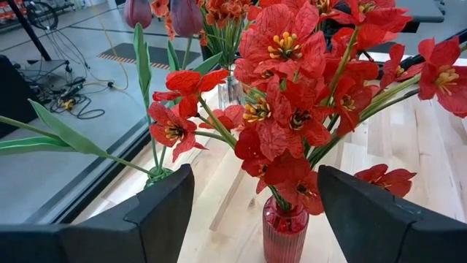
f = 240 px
Input: camera frame is x right, y up, z backward. where is the bloom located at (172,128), in cm?
Output: [-3.2, 0.2, -12.0]
Input: If the camera's axes are x right, y up, z backward, what are the coordinates of the dark purple bud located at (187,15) relative to the camera, in cm?
Output: [-5.2, 12.7, -25.3]
Input: Give the red vase's location relative to the fingertip point as (x, y, z) in cm; axes follow the camera with x right, y up, z backward.
Output: [4.3, -7.6, -14.2]
